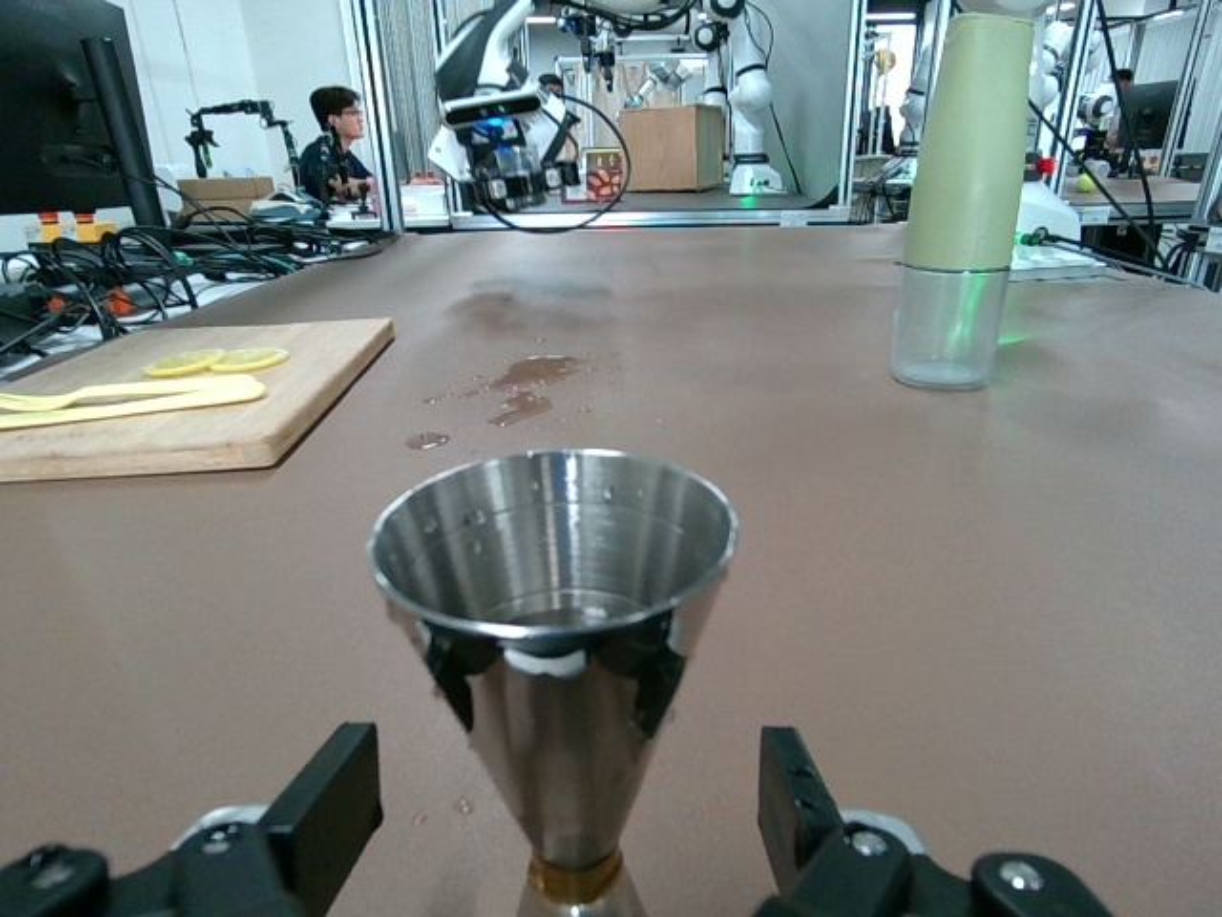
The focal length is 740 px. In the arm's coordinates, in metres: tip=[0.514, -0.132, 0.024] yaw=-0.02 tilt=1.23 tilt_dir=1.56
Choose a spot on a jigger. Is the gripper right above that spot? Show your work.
Jigger: at (552, 593)
Going straight down, the gripper lands at: (583, 866)
Offset right in the picture ≈ 0.003 m
Offset up in the picture ≈ -0.029 m, after correcting for the viewing angle (in raw pixels, the point is above the landing spot)
Picture right, in the arm's axes = (cos(yaw), sin(yaw)) = (cos(-0.02), sin(-0.02)) = (1.000, -0.020)
Picture up, in the arm's axes = (-sin(yaw), cos(yaw)) = (0.020, 1.000)
Move = offset right × picture right + offset up × picture up = 0.003 × (1.000, -0.020) + (-0.029) × (0.020, 1.000) = (0.002, -0.029) m
New position = tip + move = (0.514, -0.132) + (0.002, -0.029) = (0.516, -0.161) m
Length of the move = √(0.002² + (-0.029)²) = 0.029 m
Lined up (within 0.02 m)? 0.029 ≥ 0.02, so no
